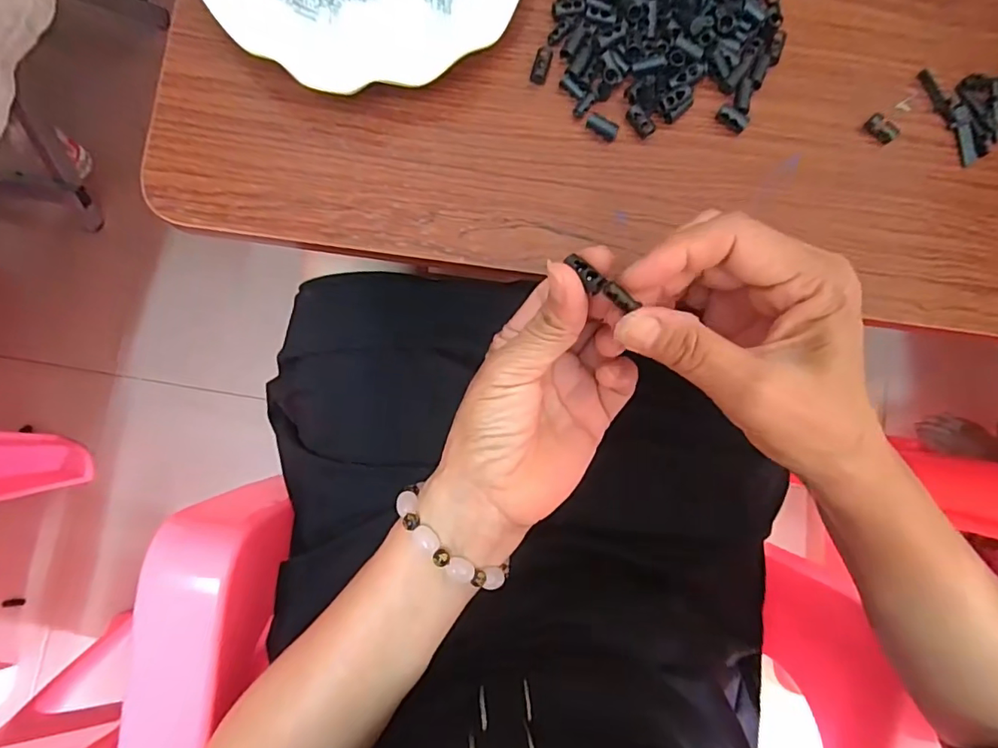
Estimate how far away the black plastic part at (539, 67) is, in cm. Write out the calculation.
Edges: (547, 45), (535, 84)
Real size: about 2.3 cm
Size in pixels = sqrt((547 - 535)^2 + (84 - 45)^2) = 41 px
Focal length: about 530 px
Depth = focal length * real size / size in pixels = 530 * 2.3 / 41 = 29.7 cm
